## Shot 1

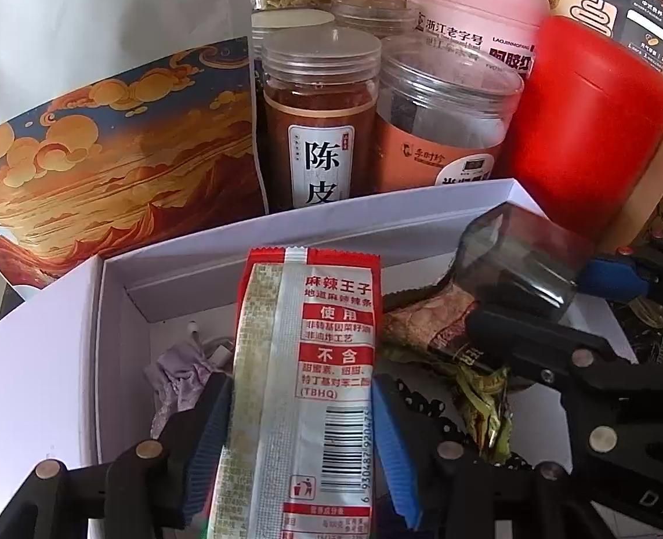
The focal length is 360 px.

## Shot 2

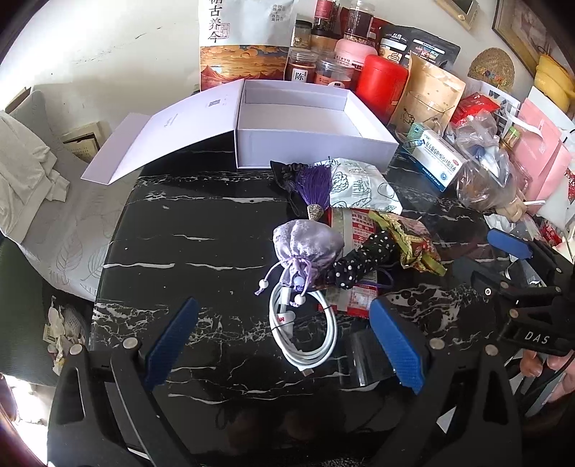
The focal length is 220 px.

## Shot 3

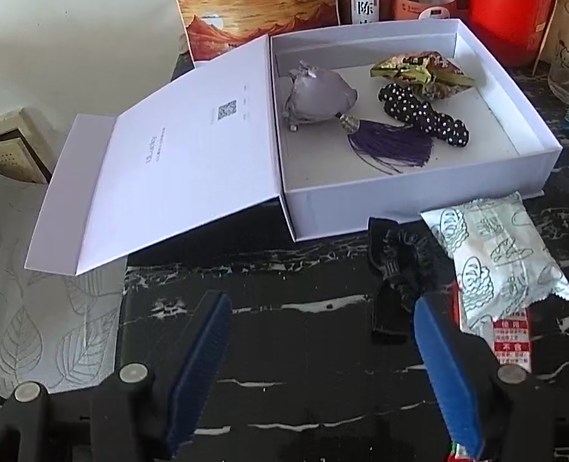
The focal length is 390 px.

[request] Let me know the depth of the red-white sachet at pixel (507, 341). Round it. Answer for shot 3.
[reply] around 0.23 m
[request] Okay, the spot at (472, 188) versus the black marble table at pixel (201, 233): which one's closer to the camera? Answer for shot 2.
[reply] the black marble table at pixel (201, 233)
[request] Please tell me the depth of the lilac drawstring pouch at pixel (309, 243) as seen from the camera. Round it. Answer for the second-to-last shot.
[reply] around 0.18 m
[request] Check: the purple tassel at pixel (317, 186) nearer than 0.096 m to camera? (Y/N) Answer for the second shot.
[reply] N
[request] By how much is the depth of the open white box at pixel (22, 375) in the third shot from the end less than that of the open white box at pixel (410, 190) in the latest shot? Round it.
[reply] 0.15 m
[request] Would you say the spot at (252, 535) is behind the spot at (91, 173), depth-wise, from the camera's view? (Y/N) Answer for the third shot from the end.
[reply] N
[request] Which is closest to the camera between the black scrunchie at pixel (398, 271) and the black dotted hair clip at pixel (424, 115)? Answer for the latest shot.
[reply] the black scrunchie
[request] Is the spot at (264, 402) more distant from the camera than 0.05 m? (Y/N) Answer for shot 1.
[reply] Y
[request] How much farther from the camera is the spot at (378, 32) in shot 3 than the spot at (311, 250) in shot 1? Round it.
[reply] 0.23 m
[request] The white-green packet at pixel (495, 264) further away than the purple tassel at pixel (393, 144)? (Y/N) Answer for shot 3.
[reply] N
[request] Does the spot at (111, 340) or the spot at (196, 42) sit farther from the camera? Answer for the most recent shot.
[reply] the spot at (111, 340)
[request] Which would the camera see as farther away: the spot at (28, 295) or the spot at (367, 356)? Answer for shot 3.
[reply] the spot at (28, 295)
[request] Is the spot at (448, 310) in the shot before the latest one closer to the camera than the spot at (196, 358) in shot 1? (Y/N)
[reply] N
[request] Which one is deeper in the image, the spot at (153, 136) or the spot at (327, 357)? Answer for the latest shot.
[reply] the spot at (153, 136)
